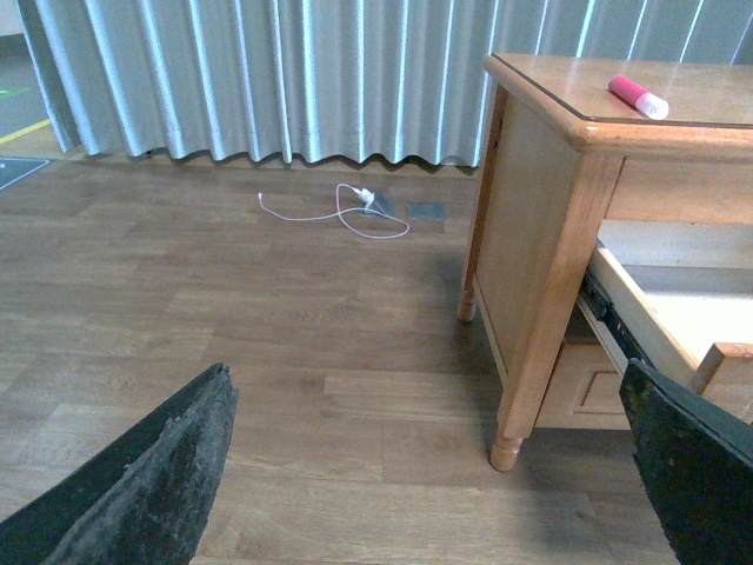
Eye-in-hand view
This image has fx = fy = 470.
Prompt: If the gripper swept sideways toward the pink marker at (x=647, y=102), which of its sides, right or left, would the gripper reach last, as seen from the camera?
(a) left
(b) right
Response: b

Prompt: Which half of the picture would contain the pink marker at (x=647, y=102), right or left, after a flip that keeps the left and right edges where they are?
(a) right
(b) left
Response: a

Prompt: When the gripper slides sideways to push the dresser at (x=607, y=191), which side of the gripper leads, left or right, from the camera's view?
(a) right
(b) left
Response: a

